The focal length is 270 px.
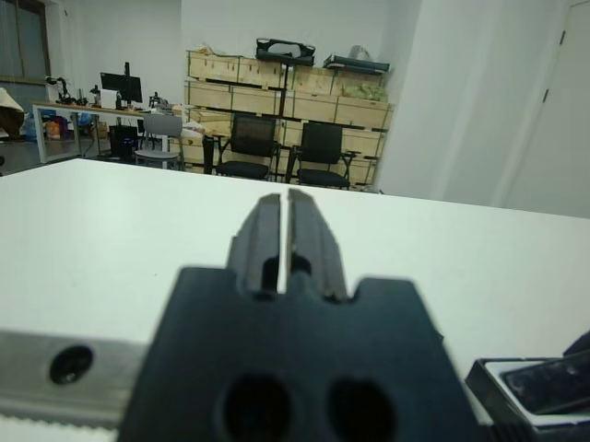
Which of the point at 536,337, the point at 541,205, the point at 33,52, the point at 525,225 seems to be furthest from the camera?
the point at 33,52

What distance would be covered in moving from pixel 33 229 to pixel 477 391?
0.47m

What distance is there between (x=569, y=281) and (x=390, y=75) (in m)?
2.77

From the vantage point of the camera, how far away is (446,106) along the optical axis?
229.5 centimetres

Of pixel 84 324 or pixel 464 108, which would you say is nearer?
pixel 84 324

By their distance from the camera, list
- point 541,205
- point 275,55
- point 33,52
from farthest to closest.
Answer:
point 33,52
point 275,55
point 541,205

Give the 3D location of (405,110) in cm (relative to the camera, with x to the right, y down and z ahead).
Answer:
(109.3, -99.1, 240.0)

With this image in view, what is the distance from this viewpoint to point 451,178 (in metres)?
2.46

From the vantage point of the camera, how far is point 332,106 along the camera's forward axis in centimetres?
266.0

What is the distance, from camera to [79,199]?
42.6cm

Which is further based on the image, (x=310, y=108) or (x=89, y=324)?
(x=310, y=108)

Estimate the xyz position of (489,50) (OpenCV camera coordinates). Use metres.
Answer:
(1.619, -1.349, 2.071)

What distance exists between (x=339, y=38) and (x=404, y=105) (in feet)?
3.86

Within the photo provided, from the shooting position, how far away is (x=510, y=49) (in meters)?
2.02

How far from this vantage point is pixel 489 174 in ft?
7.73

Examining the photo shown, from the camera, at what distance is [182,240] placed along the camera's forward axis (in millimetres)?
344

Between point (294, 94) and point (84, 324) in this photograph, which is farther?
point (294, 94)

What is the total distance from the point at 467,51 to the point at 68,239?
2855 mm

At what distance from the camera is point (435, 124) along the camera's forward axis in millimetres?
2363

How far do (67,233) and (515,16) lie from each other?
3.02 m

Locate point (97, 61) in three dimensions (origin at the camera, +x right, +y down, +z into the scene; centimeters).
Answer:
(-242.6, -213.2, 352.9)

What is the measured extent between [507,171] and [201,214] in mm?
2819

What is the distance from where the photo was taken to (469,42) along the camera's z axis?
2.10 meters
